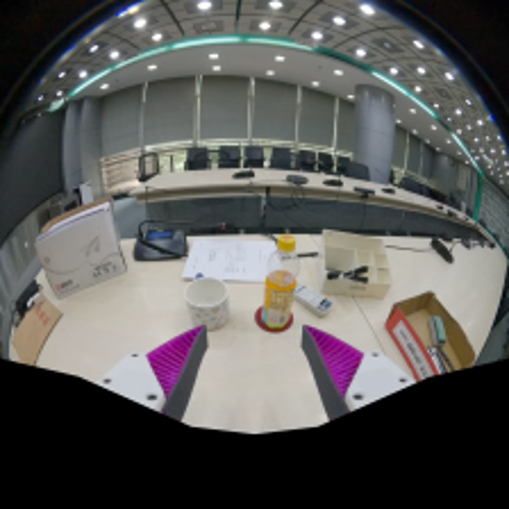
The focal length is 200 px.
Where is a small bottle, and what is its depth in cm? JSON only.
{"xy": [282, 264], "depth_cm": 33.1}
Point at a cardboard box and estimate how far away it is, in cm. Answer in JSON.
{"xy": [407, 323], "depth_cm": 32.7}
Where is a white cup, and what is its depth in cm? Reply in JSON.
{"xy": [205, 298], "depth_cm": 46.3}
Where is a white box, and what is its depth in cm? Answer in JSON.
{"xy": [341, 251], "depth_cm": 55.2}
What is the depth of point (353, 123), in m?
4.87
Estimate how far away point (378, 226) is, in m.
2.18
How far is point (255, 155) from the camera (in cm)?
457.2
